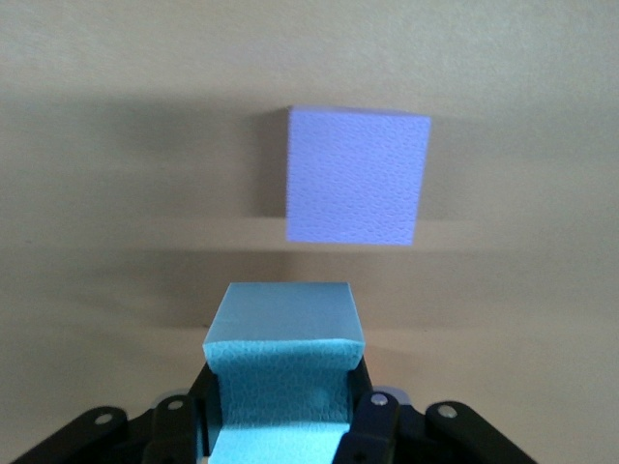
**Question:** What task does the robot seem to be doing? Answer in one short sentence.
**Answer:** It seems to be moving or stacking blocks.

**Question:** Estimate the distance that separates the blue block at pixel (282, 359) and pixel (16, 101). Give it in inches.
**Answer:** approximately 8.2 inches

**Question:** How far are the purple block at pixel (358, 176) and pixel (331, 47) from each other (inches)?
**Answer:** approximately 3.3 inches

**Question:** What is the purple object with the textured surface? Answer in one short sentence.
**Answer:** It is a block that looks like foam.

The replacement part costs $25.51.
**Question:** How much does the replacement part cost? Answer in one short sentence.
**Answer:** The replacement part costs $25.51.

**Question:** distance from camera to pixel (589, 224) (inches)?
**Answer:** approximately 9.3 inches

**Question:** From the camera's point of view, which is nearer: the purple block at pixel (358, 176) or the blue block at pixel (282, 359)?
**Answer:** the blue block

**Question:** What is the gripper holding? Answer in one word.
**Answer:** Block

